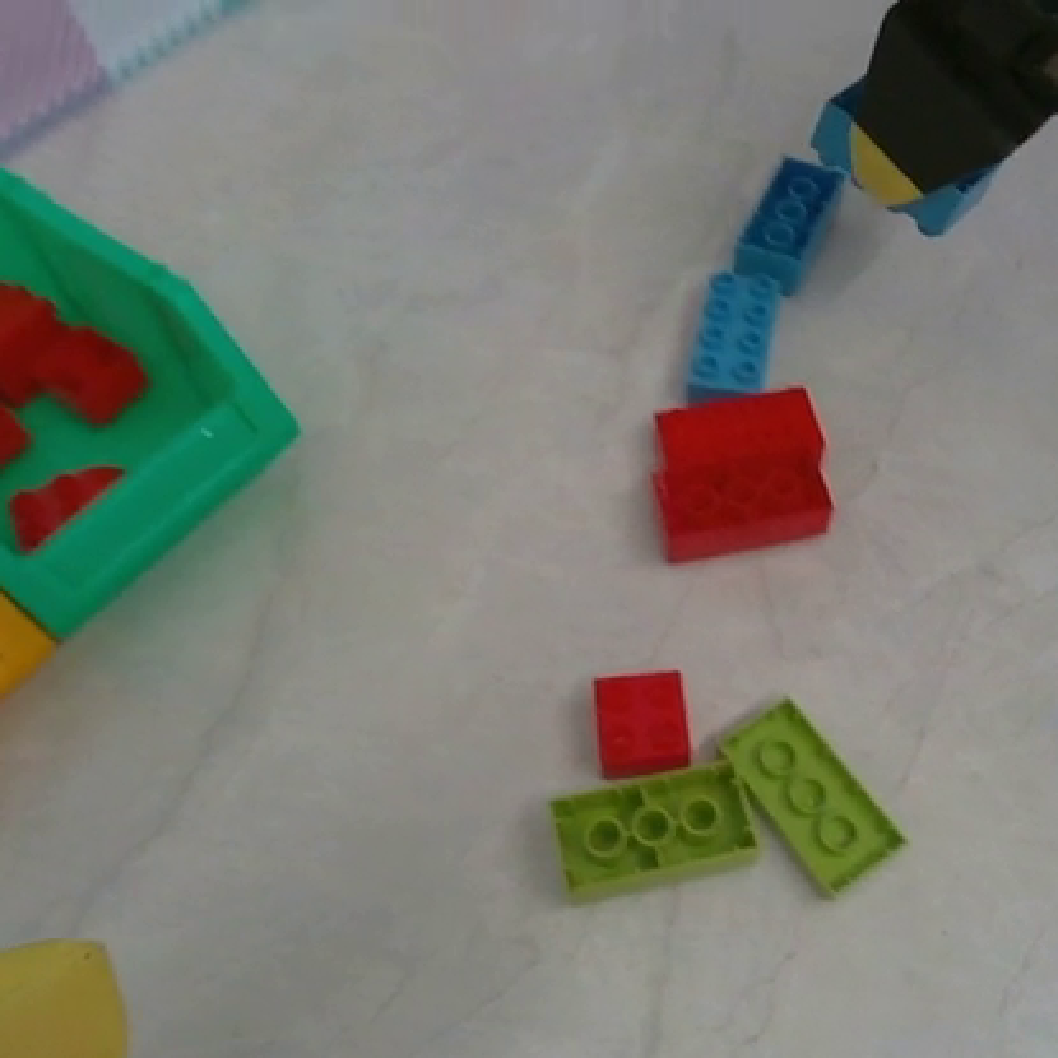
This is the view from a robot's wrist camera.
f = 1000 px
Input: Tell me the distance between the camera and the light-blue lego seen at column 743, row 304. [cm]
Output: 43.0 cm from the camera.
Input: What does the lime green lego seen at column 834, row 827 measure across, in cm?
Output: My estimate is 3.1 cm.
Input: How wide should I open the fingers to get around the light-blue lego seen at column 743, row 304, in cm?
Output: 3.0 cm, roughly.
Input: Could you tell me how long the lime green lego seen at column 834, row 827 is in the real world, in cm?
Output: 6.2 cm, roughly.
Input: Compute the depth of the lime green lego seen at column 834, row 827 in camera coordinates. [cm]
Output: Approximately 33.4 cm.
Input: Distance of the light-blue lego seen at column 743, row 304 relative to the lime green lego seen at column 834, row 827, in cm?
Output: Looks like 22.6 cm.
